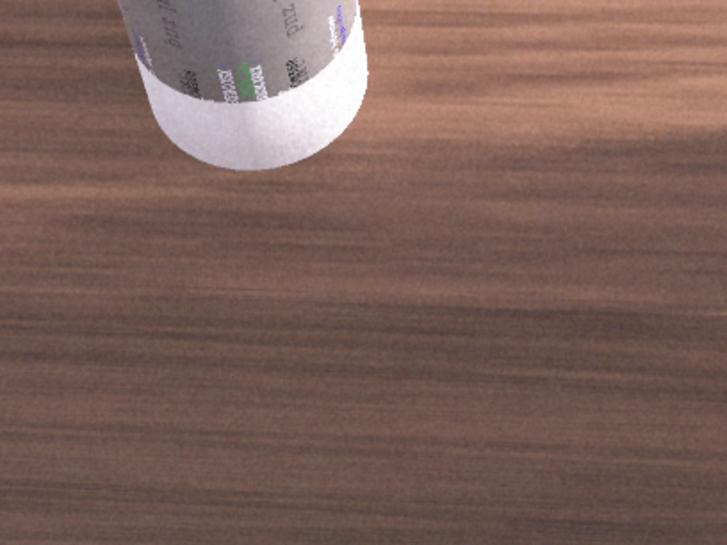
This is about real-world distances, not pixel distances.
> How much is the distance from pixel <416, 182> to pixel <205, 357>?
9.6 cm
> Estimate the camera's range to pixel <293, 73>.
64.4 cm
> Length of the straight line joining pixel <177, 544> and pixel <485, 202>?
26.0 cm
